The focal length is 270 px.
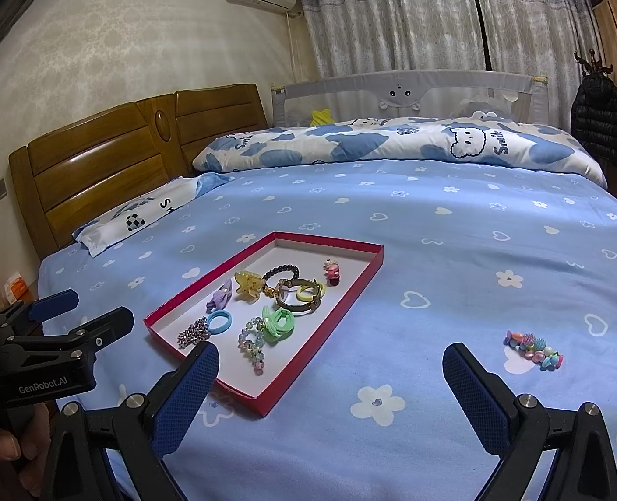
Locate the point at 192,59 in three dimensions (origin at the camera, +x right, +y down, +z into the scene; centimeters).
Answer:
(-78.5, -126.5, 133.1)

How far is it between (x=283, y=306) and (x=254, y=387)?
11.2cm

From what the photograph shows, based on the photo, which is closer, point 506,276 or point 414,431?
point 414,431

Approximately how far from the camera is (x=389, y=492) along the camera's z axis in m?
0.116

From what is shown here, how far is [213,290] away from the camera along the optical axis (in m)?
0.391

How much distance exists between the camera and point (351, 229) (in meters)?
0.505

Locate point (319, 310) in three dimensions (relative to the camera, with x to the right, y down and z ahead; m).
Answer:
(0.013, 0.071, 0.316)

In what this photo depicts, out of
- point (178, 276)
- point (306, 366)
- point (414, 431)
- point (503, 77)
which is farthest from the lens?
point (503, 77)

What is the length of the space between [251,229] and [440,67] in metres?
2.144

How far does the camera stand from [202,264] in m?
0.485

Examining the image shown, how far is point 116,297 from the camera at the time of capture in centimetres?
42.1

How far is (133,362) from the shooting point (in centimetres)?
26.7

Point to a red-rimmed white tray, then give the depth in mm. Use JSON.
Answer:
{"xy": [354, 289], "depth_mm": 317}

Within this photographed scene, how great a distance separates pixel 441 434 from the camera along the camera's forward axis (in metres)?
0.146

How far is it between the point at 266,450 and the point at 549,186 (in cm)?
97.2

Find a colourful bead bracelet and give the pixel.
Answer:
(534, 351)

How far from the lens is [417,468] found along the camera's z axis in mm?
127

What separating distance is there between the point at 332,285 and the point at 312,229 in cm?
19.8

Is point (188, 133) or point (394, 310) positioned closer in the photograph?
point (394, 310)
